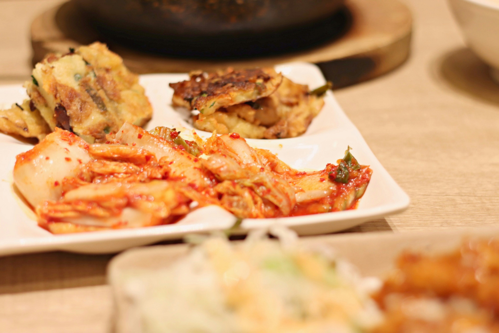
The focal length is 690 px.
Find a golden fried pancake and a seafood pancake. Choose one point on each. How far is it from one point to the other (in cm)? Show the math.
Golden fried pancake: at (224, 88), depth ≈ 31.9 cm
Seafood pancake: at (267, 114), depth ≈ 32.6 cm
Offset in the image plane ≈ 2.3 cm
Depth offset = 32.6 - 31.9 = 0.7 cm
Straight-line distance = sqrt(offset in the image plane^2 + depth offset^2) = sqrt(2.3^2 + 0.7^2) = 2.4 cm
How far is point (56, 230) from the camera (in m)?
0.25
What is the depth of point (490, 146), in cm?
34.3
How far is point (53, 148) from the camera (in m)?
0.28
